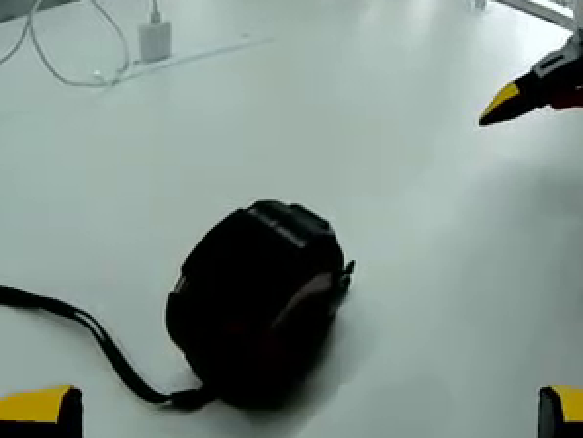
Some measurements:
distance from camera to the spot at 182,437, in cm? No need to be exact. 18 cm
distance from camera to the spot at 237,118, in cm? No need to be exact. 42 cm
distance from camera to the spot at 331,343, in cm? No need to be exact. 23 cm
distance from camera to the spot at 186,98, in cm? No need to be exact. 45 cm
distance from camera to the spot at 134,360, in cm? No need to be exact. 21 cm
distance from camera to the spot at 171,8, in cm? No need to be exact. 79 cm
